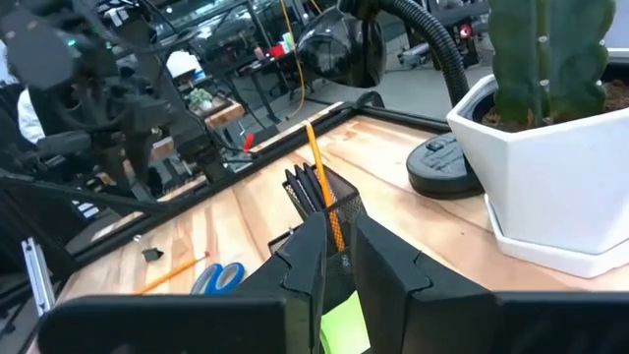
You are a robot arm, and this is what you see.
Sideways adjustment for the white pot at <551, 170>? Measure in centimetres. 14.5 centimetres right
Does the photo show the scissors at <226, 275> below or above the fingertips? Below
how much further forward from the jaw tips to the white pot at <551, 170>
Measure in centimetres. 10.0 centimetres
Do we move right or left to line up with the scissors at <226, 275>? Left
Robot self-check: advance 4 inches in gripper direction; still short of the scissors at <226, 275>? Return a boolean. True
